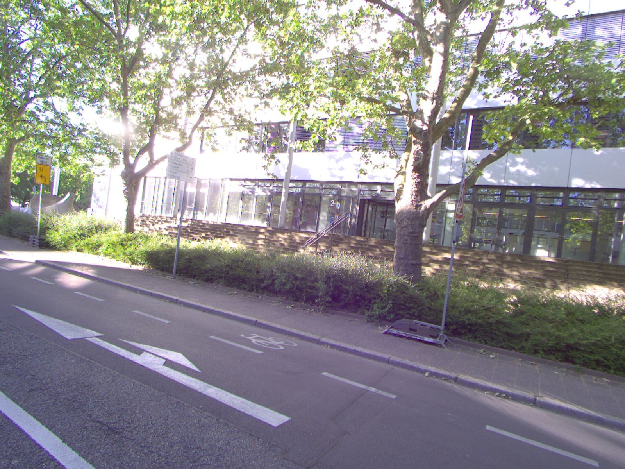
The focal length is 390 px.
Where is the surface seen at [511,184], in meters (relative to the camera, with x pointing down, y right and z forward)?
(-2.28, 9.41, 19.03)

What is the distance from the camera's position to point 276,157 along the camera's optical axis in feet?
43.2

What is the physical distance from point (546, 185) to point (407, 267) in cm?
1316

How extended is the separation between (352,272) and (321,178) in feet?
51.3

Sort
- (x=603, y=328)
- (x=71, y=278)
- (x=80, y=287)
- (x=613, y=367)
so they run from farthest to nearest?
(x=71, y=278) > (x=80, y=287) > (x=603, y=328) > (x=613, y=367)

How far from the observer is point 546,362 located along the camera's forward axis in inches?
269

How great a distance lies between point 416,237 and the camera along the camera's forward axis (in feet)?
28.6

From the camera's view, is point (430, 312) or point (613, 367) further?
point (430, 312)

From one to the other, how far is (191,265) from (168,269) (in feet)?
3.18

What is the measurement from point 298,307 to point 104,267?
676cm

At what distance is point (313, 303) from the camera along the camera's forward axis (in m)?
9.18

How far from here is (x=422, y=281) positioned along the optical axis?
28.6 ft

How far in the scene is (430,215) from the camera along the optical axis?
29.4ft

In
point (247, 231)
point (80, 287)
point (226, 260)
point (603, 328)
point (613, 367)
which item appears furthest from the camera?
point (247, 231)

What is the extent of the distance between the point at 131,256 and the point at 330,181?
13831 mm

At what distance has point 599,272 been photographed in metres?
13.3

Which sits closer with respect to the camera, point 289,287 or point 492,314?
point 492,314

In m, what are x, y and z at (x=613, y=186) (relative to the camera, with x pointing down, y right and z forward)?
(-1.94, 12.72, 17.23)

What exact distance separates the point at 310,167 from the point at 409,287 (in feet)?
55.6

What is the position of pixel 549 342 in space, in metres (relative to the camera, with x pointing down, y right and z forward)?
(1.82, 4.15, 6.99)

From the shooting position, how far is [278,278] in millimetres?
9560

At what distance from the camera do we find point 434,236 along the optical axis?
67.9 feet

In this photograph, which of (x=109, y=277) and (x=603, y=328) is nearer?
(x=603, y=328)
